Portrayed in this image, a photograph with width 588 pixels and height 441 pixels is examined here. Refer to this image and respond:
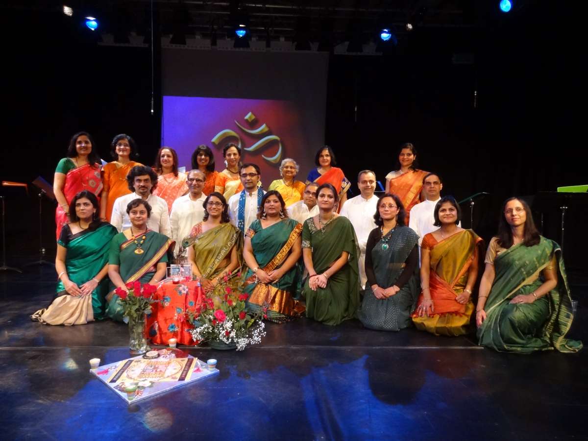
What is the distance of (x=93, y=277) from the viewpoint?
3715mm

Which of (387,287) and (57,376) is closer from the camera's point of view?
(57,376)

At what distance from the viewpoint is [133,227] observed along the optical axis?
145 inches

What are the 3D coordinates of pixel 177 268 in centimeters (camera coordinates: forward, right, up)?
(312, -80, -33)

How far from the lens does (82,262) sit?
12.2 feet

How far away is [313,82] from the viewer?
7129 mm

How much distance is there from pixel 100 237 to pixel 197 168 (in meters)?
1.29

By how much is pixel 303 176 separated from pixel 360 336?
411cm

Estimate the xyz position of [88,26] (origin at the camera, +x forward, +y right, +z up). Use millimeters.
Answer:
(6152, -2799, 2639)

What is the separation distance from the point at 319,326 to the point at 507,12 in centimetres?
467

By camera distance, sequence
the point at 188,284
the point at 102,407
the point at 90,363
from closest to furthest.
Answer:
the point at 102,407 → the point at 90,363 → the point at 188,284

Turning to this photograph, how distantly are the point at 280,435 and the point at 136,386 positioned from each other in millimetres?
803

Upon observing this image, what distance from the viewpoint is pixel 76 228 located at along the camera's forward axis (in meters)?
3.72

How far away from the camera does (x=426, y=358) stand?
2.85 metres

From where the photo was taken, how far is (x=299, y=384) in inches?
95.7

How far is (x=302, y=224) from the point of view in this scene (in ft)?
13.4

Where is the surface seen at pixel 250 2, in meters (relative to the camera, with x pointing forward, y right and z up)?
(6.31, -0.61, 3.05)

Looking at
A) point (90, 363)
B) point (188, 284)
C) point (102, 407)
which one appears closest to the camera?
point (102, 407)

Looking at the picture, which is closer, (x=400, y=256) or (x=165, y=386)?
(x=165, y=386)

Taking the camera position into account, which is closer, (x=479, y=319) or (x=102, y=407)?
(x=102, y=407)

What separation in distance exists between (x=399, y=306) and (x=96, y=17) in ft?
18.0

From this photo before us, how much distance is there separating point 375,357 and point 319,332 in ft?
2.09

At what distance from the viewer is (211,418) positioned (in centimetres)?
206
